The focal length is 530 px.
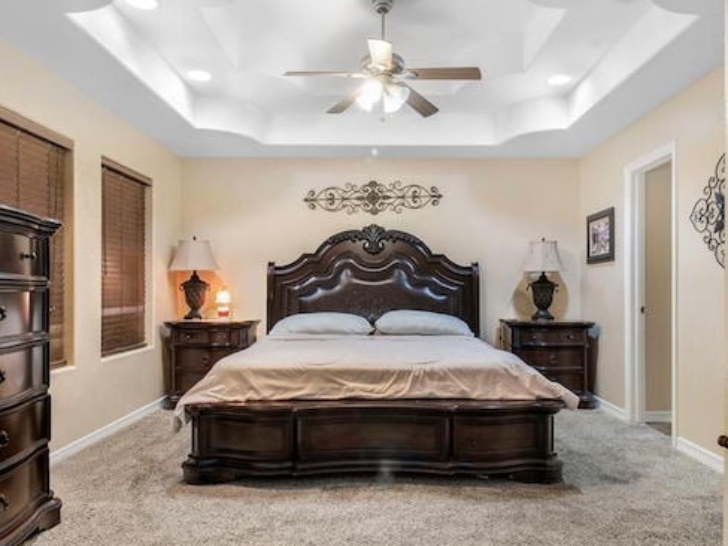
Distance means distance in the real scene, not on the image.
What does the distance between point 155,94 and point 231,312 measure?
2320mm

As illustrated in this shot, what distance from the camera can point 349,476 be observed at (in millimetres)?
2975

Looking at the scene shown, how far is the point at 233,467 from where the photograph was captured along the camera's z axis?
2.92 metres

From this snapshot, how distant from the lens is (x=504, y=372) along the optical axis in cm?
292

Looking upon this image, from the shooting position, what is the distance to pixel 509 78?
407cm

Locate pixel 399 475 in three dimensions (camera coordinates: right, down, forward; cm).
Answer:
(20, 114, 296)

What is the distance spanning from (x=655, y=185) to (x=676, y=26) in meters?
1.88

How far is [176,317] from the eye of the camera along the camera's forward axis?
532cm

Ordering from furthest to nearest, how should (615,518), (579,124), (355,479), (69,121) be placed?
(579,124)
(69,121)
(355,479)
(615,518)

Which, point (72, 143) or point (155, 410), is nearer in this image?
point (72, 143)

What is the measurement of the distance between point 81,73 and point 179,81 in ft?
2.91

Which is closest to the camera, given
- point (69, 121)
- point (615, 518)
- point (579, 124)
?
point (615, 518)

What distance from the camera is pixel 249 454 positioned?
2.91 m

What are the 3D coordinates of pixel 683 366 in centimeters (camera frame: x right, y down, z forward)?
(213, 62, 345)

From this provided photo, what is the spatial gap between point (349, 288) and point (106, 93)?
2.57 m

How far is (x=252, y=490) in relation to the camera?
282cm

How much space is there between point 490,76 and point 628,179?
1410mm

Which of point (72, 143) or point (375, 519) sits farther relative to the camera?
point (72, 143)

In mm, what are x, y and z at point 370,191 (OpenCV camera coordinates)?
(72, -822, 5347)

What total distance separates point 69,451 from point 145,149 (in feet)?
8.19

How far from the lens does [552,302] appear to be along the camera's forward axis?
522 centimetres

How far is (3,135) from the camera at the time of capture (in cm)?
302
